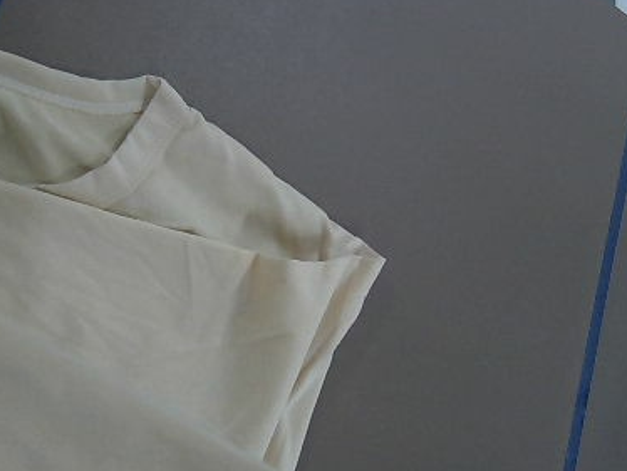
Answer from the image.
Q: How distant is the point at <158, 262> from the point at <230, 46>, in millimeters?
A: Roughly 114 millimeters
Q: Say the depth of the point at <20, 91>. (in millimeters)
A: Roughly 339 millimeters
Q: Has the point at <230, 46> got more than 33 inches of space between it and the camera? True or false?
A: False
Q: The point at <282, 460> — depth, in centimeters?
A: Roughly 37.8 centimeters
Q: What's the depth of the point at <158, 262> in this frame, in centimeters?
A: Roughly 36.2 centimeters
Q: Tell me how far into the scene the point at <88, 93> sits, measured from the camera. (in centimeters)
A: Roughly 35.3 centimeters
